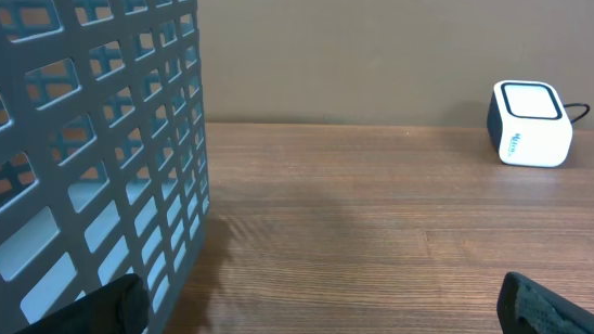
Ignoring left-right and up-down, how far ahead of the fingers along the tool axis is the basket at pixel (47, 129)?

Roughly 0.05 metres ahead of the tips.

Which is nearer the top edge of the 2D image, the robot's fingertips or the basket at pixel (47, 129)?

The basket at pixel (47, 129) is closer to the top edge than the robot's fingertips.

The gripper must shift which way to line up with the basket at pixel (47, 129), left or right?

The basket at pixel (47, 129)? left.

